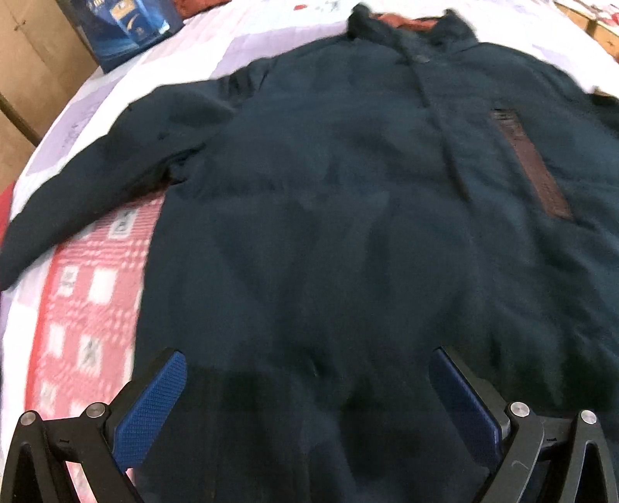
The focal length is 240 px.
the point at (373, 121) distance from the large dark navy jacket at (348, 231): 12.7 cm
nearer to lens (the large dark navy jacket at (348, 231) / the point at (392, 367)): the point at (392, 367)
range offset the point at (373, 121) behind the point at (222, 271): 5.0 cm
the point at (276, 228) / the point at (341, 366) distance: 10.3 cm
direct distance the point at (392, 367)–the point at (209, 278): 13.2 cm
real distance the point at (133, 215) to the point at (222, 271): 15.6 cm
